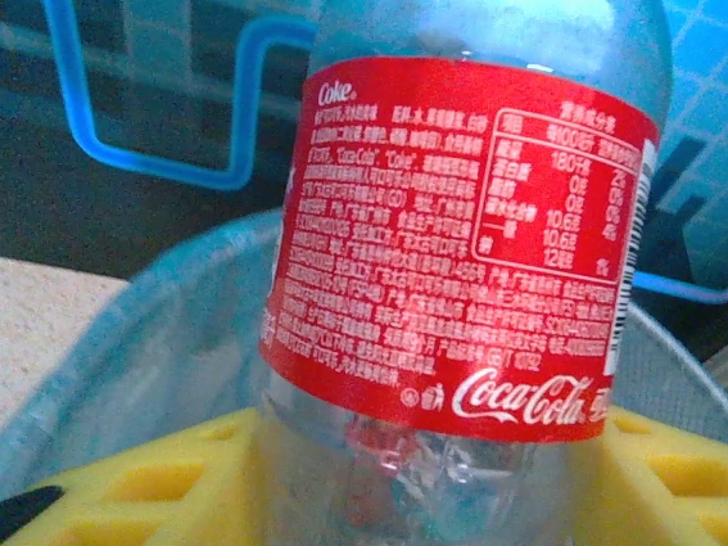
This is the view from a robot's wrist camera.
Taking depth into account, the bottle at (489, 82) and the red label at (464, 215) are 1.7 centimetres apart.
Side to side, the width of the red label is about 5.3 centimetres.
The bottle has a depth from the camera of 6.2 centimetres.
